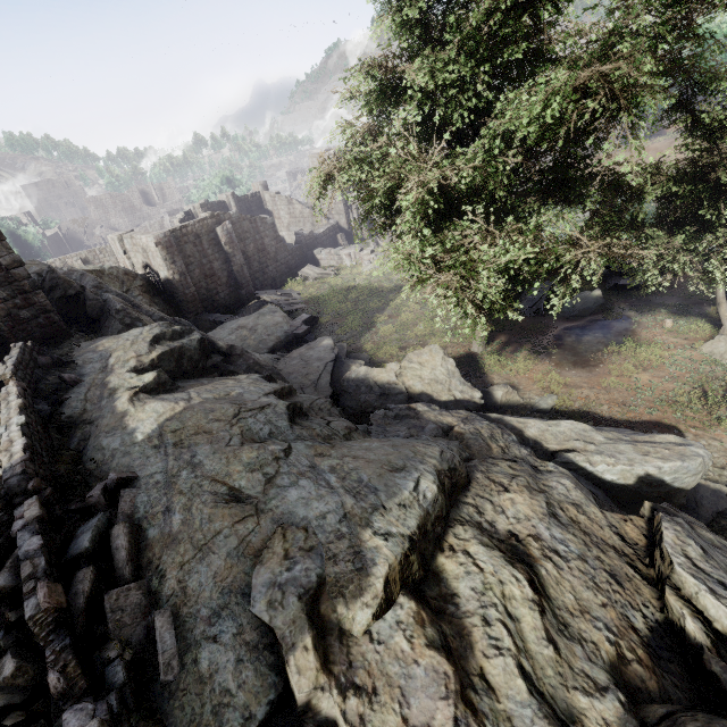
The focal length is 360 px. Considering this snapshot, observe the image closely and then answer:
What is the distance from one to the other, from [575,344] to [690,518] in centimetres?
1098

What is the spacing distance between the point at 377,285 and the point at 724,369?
19.8 metres

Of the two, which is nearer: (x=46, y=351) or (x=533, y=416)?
(x=46, y=351)

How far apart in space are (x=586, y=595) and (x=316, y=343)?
15.3 meters

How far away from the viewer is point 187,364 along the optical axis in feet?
33.2

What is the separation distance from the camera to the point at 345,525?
4.16 m

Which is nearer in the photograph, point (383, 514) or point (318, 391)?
point (383, 514)

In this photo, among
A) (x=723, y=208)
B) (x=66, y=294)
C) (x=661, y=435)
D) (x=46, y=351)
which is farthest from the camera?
(x=66, y=294)

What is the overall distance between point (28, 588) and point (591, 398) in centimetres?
1428

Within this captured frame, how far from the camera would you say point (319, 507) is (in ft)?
14.4

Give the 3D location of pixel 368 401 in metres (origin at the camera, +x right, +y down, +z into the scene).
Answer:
(0.18, 1.34, 12.79)

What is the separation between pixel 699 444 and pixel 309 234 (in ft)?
112

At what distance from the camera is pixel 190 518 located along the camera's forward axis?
4.54 metres

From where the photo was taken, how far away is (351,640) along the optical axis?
3.33 meters

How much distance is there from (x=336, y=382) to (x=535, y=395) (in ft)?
24.9

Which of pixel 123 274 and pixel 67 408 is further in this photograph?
pixel 123 274

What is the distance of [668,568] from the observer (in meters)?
4.42

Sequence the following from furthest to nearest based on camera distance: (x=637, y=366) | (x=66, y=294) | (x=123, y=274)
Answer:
(x=123, y=274)
(x=637, y=366)
(x=66, y=294)

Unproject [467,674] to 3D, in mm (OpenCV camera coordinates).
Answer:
(942, 2816, 3295)

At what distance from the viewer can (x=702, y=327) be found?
13.8 meters

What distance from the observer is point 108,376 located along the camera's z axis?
8.40 meters

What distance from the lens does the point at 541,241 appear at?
10438mm

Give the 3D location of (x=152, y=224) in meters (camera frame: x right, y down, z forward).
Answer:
(-28.40, -18.76, 49.00)
